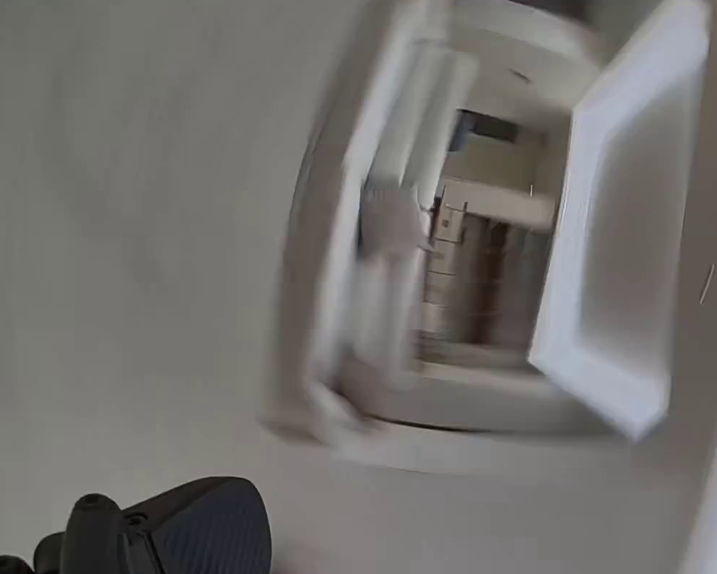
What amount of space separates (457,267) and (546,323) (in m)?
1.588

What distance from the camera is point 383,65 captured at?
2.244 m

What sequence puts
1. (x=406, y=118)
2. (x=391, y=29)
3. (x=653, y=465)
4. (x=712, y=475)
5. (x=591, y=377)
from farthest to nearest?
(x=591, y=377), (x=406, y=118), (x=391, y=29), (x=653, y=465), (x=712, y=475)

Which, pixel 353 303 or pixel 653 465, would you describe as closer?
pixel 653 465

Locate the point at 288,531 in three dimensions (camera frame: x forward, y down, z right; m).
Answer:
(1.899, 1.220, -0.436)

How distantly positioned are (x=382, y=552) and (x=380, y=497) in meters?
0.328

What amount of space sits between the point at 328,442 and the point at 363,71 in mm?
1889

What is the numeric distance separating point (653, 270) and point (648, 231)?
0.398m

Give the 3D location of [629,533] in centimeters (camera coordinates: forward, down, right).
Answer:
(156.4, 133.4, 130.4)

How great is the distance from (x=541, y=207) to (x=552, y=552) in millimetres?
5167

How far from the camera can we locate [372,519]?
1.815 meters

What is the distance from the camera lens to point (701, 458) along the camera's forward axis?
141.5 centimetres

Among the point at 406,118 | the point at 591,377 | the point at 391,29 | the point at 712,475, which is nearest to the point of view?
the point at 712,475

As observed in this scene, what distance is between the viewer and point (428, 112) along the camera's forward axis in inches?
100.95

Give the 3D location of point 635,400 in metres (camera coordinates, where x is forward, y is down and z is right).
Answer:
(2.493, 0.883, 2.003)

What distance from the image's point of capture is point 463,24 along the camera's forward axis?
14.394ft

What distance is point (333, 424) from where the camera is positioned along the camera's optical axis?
85.61 inches

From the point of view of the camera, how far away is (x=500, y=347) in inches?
231.47

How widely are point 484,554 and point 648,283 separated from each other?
2.418m

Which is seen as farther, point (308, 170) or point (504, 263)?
point (504, 263)

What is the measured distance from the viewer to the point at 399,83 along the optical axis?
255.0cm

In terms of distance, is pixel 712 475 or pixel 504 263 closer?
pixel 712 475

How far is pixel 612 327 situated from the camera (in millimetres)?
3230
